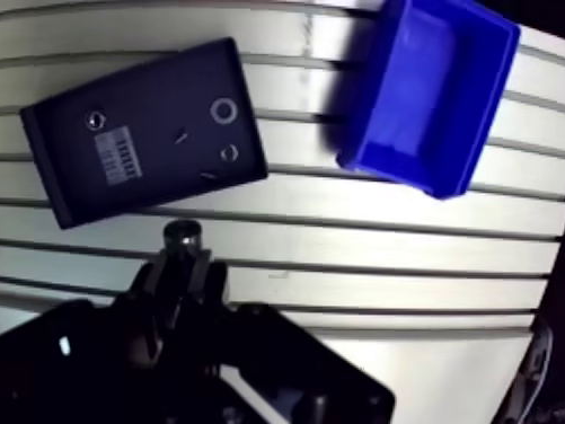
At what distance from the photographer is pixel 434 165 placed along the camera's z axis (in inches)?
15.24

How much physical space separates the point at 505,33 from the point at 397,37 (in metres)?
0.102

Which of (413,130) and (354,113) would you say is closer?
(354,113)

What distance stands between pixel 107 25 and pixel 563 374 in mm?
2378

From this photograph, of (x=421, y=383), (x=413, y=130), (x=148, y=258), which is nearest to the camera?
(x=413, y=130)

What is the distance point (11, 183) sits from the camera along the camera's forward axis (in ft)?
1.289

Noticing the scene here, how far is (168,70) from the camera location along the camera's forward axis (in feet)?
1.178

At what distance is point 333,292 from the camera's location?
0.450 metres

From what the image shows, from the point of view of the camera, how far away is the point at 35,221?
40.9 centimetres

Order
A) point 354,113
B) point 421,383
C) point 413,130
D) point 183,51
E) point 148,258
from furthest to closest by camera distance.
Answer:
1. point 421,383
2. point 148,258
3. point 413,130
4. point 354,113
5. point 183,51

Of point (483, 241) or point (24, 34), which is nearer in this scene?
point (24, 34)

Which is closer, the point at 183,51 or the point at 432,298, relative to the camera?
the point at 183,51

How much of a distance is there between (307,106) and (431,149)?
4.95 inches

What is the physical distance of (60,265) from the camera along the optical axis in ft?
1.400

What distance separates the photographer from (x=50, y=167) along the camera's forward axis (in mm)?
361

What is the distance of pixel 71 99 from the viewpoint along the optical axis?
0.363 m

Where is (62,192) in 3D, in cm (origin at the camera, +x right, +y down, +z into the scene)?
(-20.9, -2.0, 37.5)

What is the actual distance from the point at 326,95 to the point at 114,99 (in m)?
0.193

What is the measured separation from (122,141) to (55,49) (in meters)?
0.116

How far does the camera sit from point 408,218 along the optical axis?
42.3cm

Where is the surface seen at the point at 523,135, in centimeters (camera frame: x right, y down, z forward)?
(25.3, -8.0, 39.6)

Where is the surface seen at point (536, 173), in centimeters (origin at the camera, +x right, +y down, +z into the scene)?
(27.6, -4.4, 41.1)

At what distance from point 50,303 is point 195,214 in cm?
21.3
